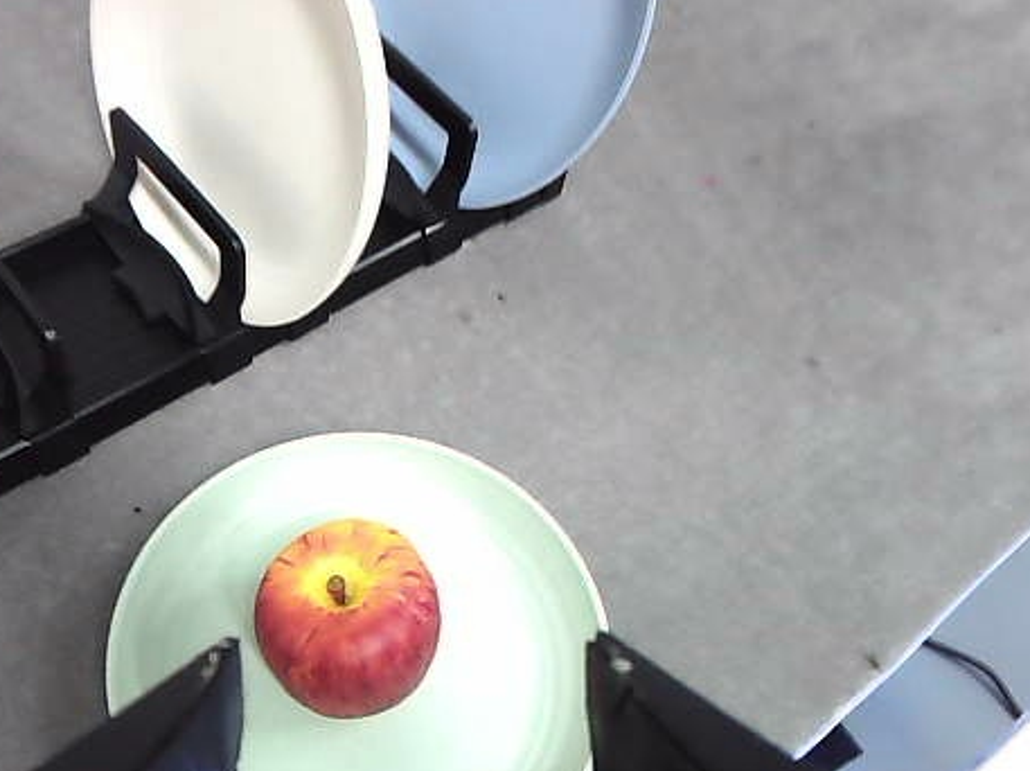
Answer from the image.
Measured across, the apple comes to 6.8 centimeters.
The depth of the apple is 36.4 centimeters.
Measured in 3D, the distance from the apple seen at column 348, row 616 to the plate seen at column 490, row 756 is 9.2 centimeters.
